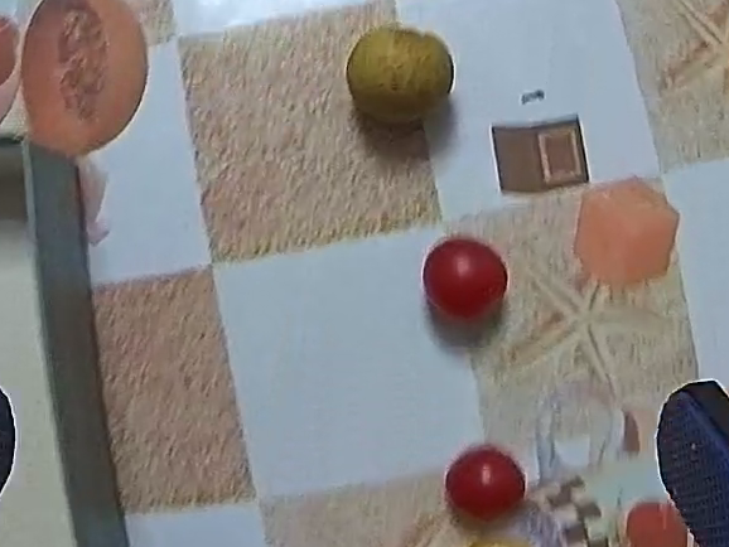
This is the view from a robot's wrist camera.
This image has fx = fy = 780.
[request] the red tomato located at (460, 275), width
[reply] 21 millimetres.
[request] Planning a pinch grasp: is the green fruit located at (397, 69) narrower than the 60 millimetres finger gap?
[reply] Yes.
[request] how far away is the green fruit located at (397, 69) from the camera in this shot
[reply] 193 millimetres.
